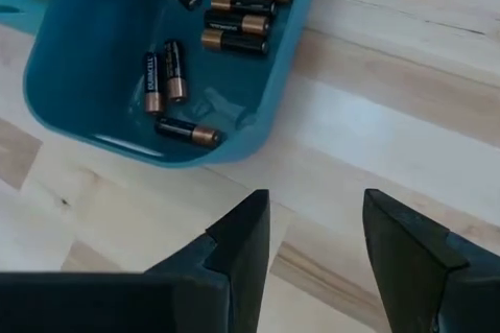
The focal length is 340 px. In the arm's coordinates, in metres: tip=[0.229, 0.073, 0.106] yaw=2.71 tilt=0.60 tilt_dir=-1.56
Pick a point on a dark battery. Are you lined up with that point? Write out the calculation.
Dark battery: pixel (241, 4)
Going straight down, the gripper lands at: (349, 209)
Error right in the image ≈ -0.070 m
Error up in the image ≈ 0.146 m
Image right, in the arm's axes = (cos(yaw), sin(yaw)) = (cos(2.71), sin(2.71)) = (-0.908, 0.418)
Image up, in the arm's axes = (-sin(yaw), cos(yaw)) = (-0.418, -0.908)
Move = error right * image right + error up * image up = -0.070 * (-0.908, 0.418) + 0.146 * (-0.418, -0.908) = (0.003, -0.162) m
Target = tip + move = (0.229, 0.073) + (0.003, -0.162) = (0.232, -0.089) m
Length of the move = sqrt(0.003^2 + (-0.162)^2) = 0.162 m
Lined up (within 0.02 m)? 0.162 >= 0.02, so no
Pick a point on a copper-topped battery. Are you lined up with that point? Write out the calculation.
Copper-topped battery: pixel (228, 21)
Going straight down, the gripper lands at: (349, 209)
Error right in the image ≈ -0.082 m
Error up in the image ≈ 0.134 m
Image right, in the arm's axes = (cos(yaw), sin(yaw)) = (cos(2.71), sin(2.71)) = (-0.908, 0.418)
Image up, in the arm's axes = (-sin(yaw), cos(yaw)) = (-0.418, -0.908)
Move = error right * image right + error up * image up = -0.082 * (-0.908, 0.418) + 0.134 * (-0.418, -0.908) = (0.018, -0.156) m
Target = tip + move = (0.229, 0.073) + (0.018, -0.156) = (0.247, -0.083) m
Length of the move = sqrt(0.018^2 + (-0.156)^2) = 0.157 m
Lined up (within 0.02 m)? 0.157 >= 0.02, so no
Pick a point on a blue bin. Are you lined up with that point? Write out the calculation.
Blue bin: pixel (112, 19)
Going straight down, the gripper lands at: (349, 209)
Error right in the image ≈ -0.161 m
Error up in the image ≈ 0.134 m
Image right, in the arm's axes = (cos(yaw), sin(yaw)) = (cos(2.71), sin(2.71)) = (-0.908, 0.418)
Image up, in the arm's axes = (-sin(yaw), cos(yaw)) = (-0.418, -0.908)
Move = error right * image right + error up * image up = -0.161 * (-0.908, 0.418) + 0.134 * (-0.418, -0.908) = (0.090, -0.189) m
Target = tip + move = (0.229, 0.073) + (0.090, -0.189) = (0.319, -0.116) m
Length of the move = sqrt(0.090^2 + (-0.189)^2) = 0.209 m
Lined up (within 0.02 m)? 0.209 >= 0.02, so no
